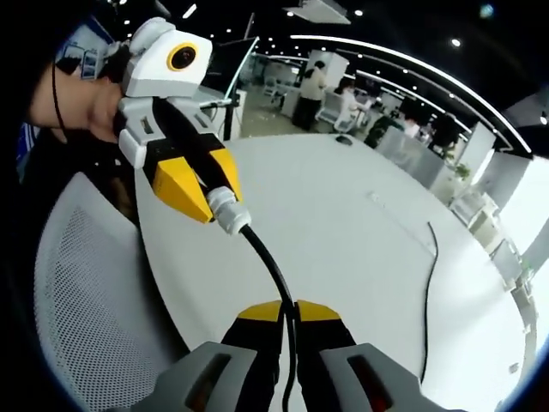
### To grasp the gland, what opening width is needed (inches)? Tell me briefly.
A gripper closing on the gland needs an opening of about 0.7 inches.

